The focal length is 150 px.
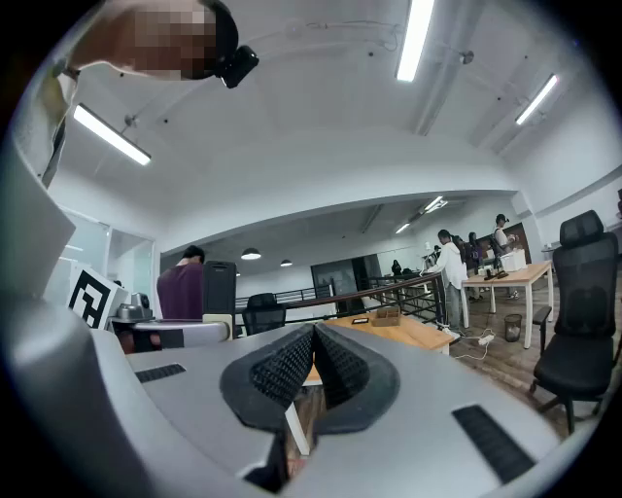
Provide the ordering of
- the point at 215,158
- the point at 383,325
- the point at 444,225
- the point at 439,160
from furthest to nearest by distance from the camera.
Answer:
1. the point at 444,225
2. the point at 215,158
3. the point at 439,160
4. the point at 383,325

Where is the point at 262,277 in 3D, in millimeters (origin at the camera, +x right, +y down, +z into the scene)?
(-2737, 1564, 7534)

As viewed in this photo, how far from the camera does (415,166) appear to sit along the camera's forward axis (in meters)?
2.064

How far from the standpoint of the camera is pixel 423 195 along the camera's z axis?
6.619 feet

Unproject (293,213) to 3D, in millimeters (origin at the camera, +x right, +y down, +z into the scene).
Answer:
(-306, -508, 2088)

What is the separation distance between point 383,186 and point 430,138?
1896 millimetres

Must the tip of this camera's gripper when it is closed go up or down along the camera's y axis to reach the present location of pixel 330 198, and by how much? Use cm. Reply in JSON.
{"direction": "up", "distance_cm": 77.5}

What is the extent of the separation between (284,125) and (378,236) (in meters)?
6.727

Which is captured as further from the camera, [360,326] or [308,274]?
[308,274]

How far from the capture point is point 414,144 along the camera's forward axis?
2.160m

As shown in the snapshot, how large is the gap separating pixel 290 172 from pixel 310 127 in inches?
41.64

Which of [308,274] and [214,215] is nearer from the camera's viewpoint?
[214,215]

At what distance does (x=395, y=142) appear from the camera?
2200 millimetres

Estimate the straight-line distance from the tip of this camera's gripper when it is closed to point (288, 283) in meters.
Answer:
7.716

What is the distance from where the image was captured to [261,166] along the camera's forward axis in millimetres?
2316

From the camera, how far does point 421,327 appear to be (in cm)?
89.0

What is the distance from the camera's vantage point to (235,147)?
241.1cm

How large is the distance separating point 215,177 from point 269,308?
8.735 ft

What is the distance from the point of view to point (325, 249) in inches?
298.87

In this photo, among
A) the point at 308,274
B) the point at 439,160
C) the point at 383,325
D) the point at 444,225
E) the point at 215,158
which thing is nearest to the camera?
the point at 383,325

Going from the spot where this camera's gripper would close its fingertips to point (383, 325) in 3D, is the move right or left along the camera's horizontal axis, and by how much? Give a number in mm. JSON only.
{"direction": "right", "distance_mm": 594}

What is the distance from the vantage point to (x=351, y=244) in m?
7.530

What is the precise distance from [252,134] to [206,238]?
6.949 ft

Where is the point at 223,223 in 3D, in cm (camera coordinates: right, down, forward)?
(-152.0, -42.2, 220.8)

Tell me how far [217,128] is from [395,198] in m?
3.324

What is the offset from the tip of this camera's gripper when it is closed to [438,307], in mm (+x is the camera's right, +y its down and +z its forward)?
(1858, 830, 1600)

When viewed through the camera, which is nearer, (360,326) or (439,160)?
(360,326)
